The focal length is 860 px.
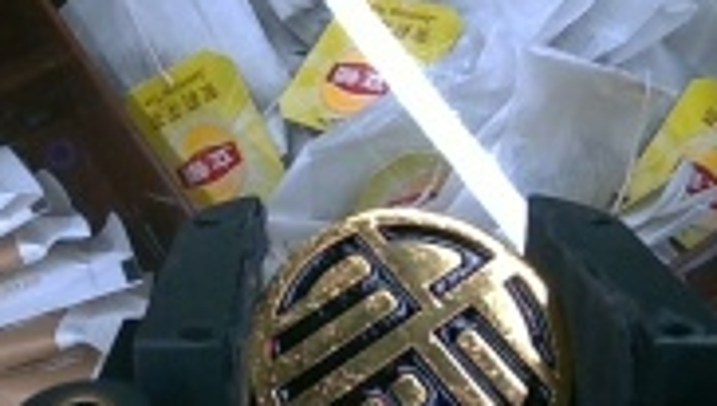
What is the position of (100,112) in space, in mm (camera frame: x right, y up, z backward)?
(-47, 16, -154)

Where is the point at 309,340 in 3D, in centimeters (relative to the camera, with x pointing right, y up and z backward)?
(-0.5, -1.4, -8.8)

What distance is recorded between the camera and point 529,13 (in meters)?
0.160

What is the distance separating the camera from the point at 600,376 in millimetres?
80

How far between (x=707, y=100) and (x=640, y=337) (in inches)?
4.53

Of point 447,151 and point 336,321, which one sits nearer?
point 336,321

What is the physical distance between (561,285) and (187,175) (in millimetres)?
93

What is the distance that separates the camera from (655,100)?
159mm

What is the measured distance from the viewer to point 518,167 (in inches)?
5.84

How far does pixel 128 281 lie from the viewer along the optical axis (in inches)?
5.60

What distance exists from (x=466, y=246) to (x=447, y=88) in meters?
0.054

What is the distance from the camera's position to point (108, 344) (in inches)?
5.12

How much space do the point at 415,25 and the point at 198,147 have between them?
0.047 metres

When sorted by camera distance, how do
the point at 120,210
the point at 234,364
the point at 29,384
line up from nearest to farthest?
the point at 234,364, the point at 29,384, the point at 120,210

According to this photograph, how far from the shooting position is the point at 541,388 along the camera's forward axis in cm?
8.6

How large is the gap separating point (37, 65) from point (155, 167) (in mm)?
68

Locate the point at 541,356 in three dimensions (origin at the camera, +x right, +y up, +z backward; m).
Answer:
(0.018, -0.016, -0.087)

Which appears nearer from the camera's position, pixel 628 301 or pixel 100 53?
pixel 628 301

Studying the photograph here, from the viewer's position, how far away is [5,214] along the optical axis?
152mm

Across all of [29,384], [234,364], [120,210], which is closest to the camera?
[234,364]

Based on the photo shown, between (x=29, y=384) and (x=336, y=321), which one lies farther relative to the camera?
(x=29, y=384)

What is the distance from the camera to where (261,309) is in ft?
0.294

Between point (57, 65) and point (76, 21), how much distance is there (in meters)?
0.012
